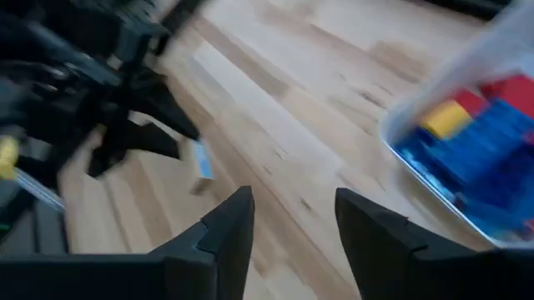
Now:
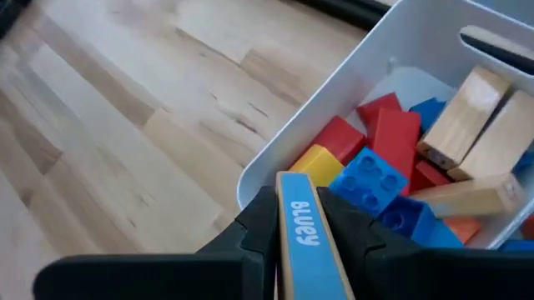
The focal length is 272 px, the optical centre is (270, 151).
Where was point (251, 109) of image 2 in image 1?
[376, 87]
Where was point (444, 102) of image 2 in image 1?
out of view
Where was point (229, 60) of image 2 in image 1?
[358, 49]
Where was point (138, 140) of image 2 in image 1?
[276, 109]
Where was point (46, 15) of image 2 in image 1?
[207, 21]
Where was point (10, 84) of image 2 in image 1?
[178, 69]
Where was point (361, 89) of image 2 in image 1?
[487, 67]
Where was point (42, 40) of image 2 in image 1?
[202, 38]
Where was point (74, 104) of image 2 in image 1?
[225, 83]
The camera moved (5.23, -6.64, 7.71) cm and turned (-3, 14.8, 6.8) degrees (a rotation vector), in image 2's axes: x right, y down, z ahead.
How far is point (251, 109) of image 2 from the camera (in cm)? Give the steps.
Match in image 1: (376, 87)
Lens distortion: small
Corrected for the turn = (376, 87) rotated by (3, -14.8, -6.8) degrees = (293, 68)
Shift in x = 293 − 251 = 42 px
Pixels from centre = 293 − 270 = 23 px
Depth = (focal length × move right − pixels from centre × move ahead) / shift = (272 × 5.23 − 23 × 7.71) / 42 = (1422.56 − 177.33) / 42 = 1245.23 / 42 = 29.6 cm
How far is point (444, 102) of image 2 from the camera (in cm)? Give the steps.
Match in image 1: out of view, so can't triangulate
Estimated depth ≈ 20.0 cm
